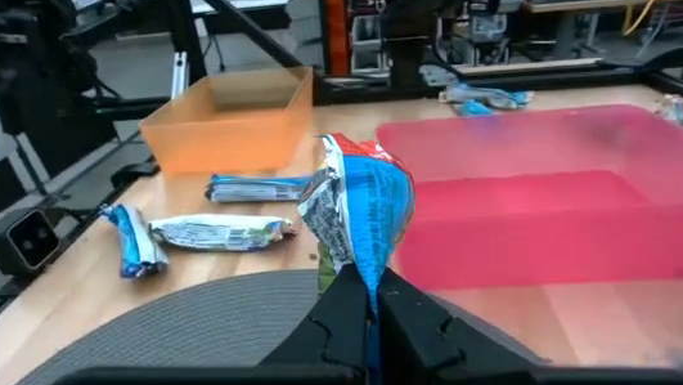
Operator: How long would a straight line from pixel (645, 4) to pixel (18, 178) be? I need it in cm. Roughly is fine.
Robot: 336 centimeters
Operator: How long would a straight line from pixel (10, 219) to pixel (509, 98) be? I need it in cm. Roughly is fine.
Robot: 62 centimeters
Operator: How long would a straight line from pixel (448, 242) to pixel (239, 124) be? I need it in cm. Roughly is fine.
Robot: 30 centimeters
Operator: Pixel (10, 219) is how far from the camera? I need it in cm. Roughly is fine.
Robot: 34 centimeters
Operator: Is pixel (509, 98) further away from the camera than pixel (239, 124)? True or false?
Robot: true
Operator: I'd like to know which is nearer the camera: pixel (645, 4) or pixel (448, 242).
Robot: pixel (448, 242)
